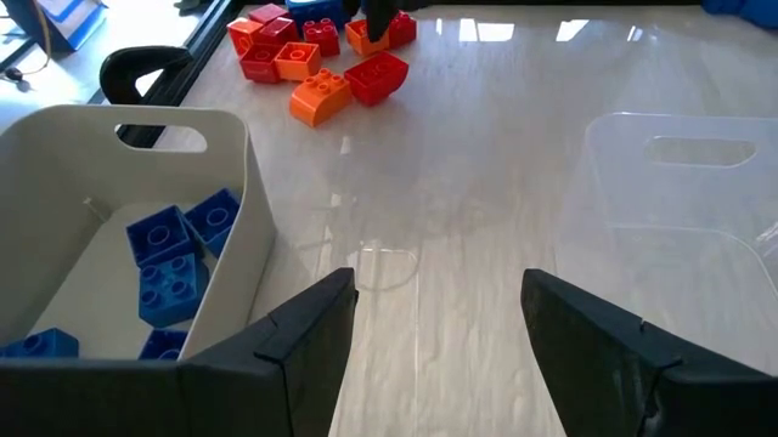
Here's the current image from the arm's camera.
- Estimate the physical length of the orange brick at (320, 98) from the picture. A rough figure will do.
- 0.05 m
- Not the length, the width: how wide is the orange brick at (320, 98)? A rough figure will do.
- 0.04 m
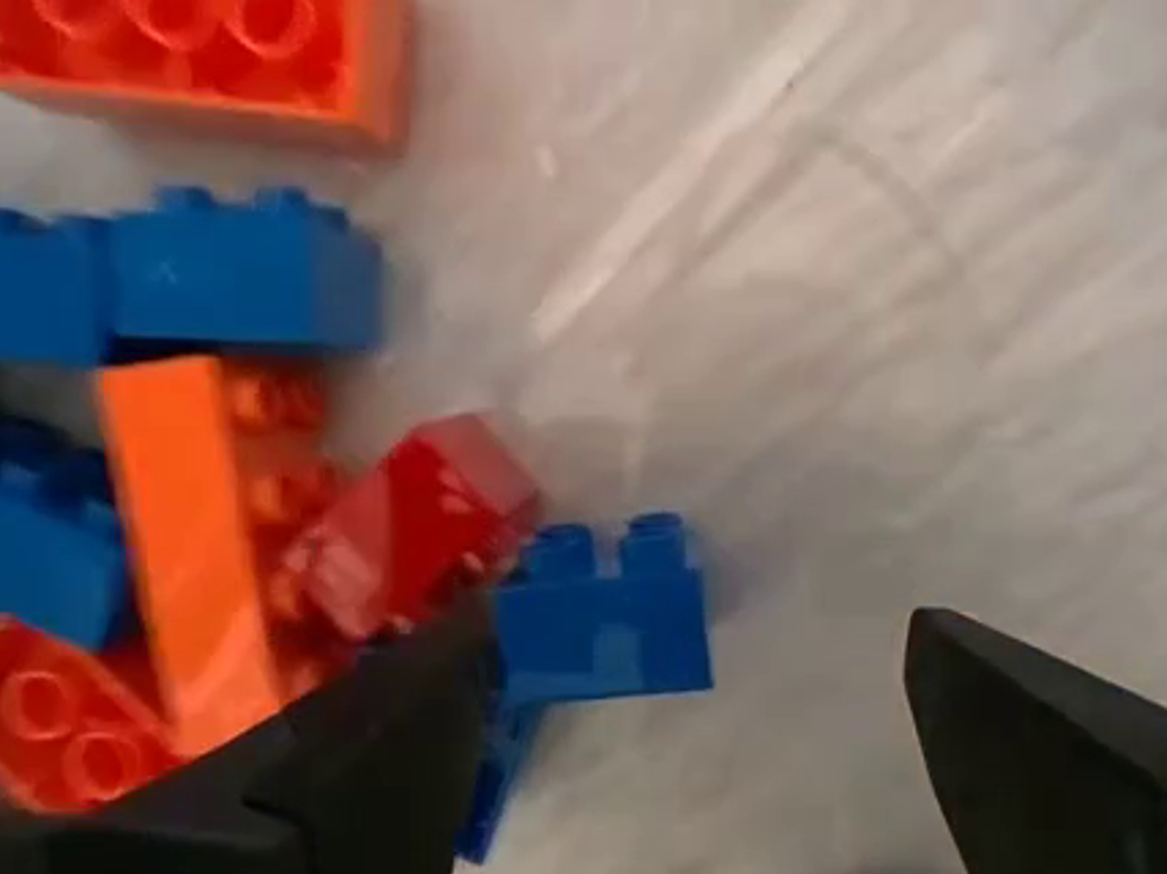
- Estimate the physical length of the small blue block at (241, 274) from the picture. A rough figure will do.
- 0.04 m
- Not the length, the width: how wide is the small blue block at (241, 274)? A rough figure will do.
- 0.02 m
